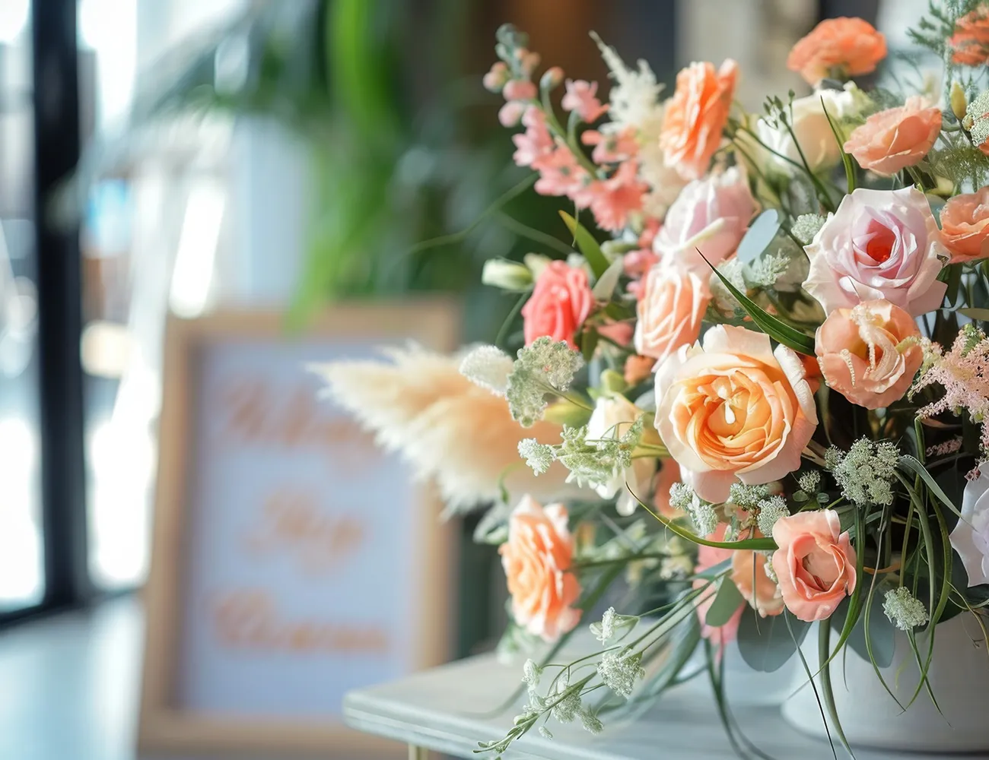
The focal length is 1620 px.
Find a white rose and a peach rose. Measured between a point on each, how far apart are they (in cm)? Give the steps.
White rose: pixel (615, 427), depth ≈ 90.0 cm
Peach rose: pixel (733, 410), depth ≈ 84.4 cm
Offset across the image ≈ 5.8 cm
Depth offset = 90.0 − 84.4 = 5.6 cm
Total distance = √(offset across the image² + depth offset²) = √(5.8² + 5.6²) = 8.1 cm
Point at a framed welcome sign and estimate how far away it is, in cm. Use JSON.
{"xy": [285, 539], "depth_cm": 174.4}
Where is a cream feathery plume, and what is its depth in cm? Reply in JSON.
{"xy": [443, 424], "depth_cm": 103.6}
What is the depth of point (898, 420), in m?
0.897
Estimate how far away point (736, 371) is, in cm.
84.0
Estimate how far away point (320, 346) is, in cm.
177.7
